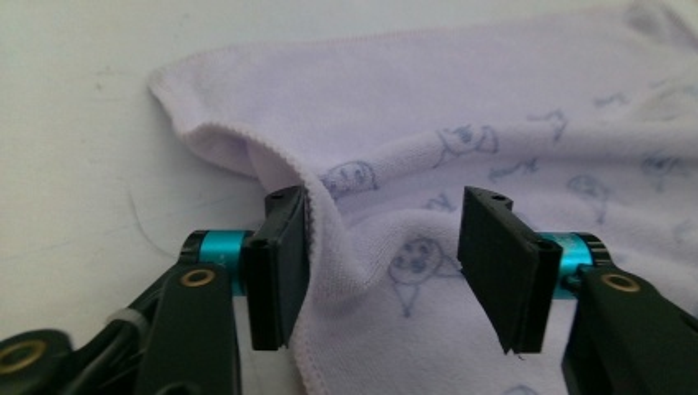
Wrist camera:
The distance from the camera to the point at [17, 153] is 5.1 inches.
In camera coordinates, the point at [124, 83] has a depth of 6.1 inches.
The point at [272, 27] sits 7.6 inches from the camera.
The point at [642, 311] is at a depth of 2.3 inches.
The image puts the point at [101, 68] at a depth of 6.2 inches.
